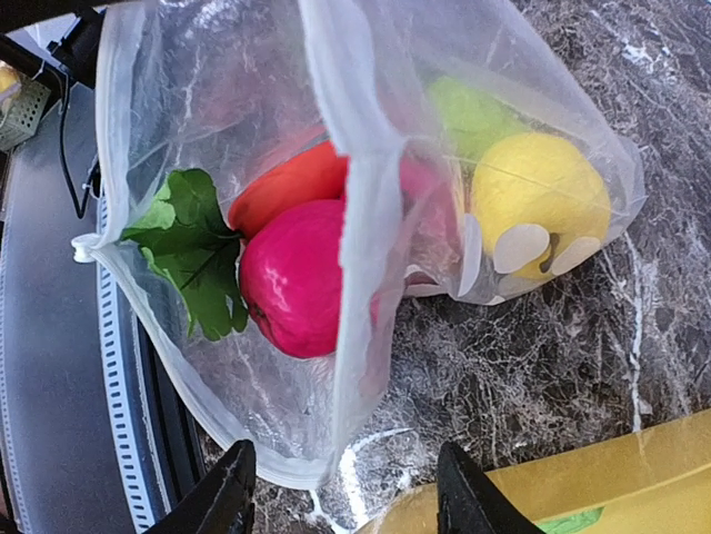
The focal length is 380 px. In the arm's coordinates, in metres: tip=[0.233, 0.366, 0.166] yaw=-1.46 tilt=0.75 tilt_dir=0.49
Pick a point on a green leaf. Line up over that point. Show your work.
Green leaf: pixel (581, 520)
Spot straight below the gripper: (425, 398)
Gap right in the picture ≈ 0.097 m
Gap up in the picture ≈ -0.072 m
Picture right, in the arm's axes = (cos(yaw), sin(yaw)) = (cos(-1.46), sin(-1.46)) = (0.111, -0.994)
Picture up, in the arm's axes = (-sin(yaw), cos(yaw)) = (0.994, 0.111)
Move = gap right × picture right + gap up × picture up = 0.097 × (0.111, -0.994) + (-0.072) × (0.994, 0.111) = (-0.061, -0.104) m
Goal = tip + move = (0.233, 0.366) + (-0.061, -0.104) = (0.172, 0.262) m
Distance to move = √((-0.061)² + (-0.104)²) = 0.121 m
Already lined up (within 0.02 m)? 0.121 ≥ 0.02, so no
